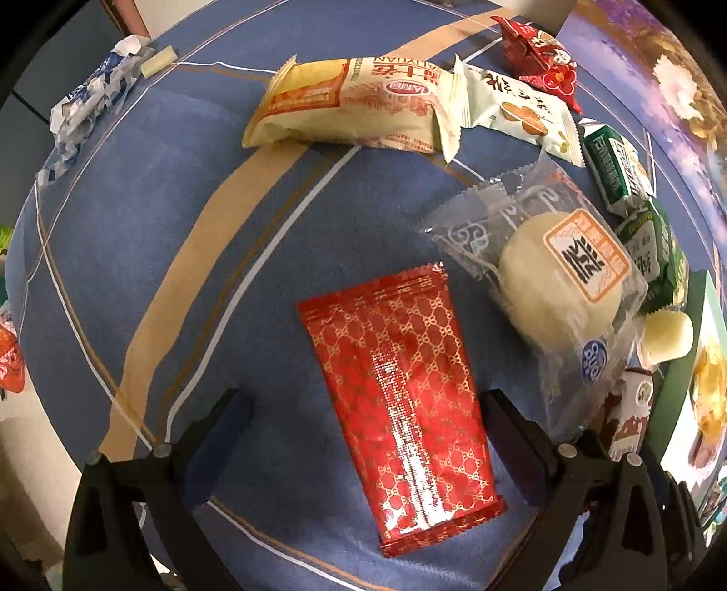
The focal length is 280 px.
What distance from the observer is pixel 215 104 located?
0.13 meters

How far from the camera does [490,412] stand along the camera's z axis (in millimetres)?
99

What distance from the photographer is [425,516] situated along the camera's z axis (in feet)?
0.30

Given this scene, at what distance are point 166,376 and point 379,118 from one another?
0.15 meters

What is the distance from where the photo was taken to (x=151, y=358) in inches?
4.25

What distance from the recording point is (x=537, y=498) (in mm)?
56

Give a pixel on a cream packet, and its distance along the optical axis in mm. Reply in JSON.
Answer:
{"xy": [355, 105], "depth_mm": 93}

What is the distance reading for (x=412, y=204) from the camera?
0.12 metres

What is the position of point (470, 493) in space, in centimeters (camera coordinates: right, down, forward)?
(4.6, 7.7, 9.4)

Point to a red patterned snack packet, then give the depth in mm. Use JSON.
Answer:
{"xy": [400, 400], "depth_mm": 100}

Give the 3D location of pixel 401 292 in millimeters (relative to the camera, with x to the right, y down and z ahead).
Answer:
(15, -7, 105)

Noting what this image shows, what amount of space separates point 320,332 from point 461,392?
60 millimetres

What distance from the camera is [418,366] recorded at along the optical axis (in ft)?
0.34

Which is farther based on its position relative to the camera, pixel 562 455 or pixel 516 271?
pixel 516 271

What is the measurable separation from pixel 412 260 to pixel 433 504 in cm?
10.5

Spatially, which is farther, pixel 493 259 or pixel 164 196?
pixel 164 196

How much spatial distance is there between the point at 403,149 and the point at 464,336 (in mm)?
91

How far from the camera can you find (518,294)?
9.0 cm

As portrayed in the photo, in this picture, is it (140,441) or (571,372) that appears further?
(140,441)

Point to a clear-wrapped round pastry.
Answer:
(559, 282)
